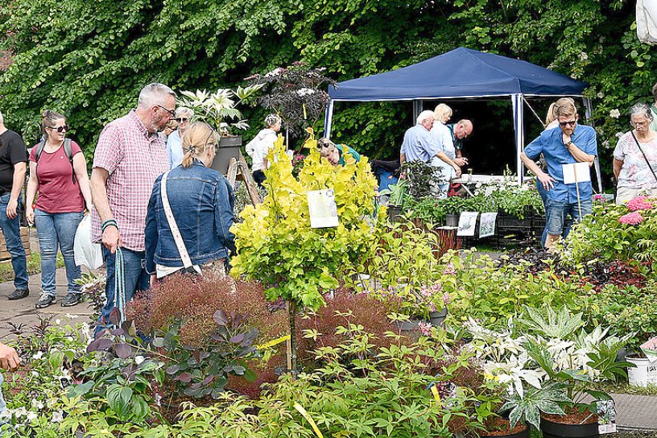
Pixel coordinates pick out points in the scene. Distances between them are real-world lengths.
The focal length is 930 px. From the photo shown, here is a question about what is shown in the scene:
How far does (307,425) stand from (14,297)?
665 cm

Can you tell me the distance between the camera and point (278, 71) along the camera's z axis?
11642 millimetres

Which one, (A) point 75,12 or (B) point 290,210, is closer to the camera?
(B) point 290,210

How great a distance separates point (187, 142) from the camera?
193 inches

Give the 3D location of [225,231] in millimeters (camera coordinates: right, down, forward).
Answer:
(-549, 66, 4924)

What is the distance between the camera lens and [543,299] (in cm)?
519

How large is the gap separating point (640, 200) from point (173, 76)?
12759 mm

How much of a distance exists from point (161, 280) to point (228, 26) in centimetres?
1210

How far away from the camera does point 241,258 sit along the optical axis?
359cm

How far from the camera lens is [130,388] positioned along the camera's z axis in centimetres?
311

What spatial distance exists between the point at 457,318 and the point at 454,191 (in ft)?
24.1

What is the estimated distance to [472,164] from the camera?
16295mm

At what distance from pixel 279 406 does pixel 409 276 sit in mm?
2436

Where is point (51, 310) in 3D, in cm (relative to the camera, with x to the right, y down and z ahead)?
(-253, 84, 841)

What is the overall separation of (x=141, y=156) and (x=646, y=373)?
3.37 metres

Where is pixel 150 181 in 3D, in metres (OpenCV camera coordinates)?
(-1.11, -0.23, 5.76)

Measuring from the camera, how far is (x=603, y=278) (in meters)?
6.16

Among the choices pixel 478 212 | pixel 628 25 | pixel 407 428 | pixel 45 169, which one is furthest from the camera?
pixel 628 25

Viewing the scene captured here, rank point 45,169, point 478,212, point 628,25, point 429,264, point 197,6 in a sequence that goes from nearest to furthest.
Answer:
point 429,264 → point 45,169 → point 478,212 → point 628,25 → point 197,6

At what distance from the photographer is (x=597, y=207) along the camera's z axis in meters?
6.40

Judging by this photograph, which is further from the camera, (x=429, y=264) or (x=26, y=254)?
(x=26, y=254)

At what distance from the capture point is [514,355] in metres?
4.54
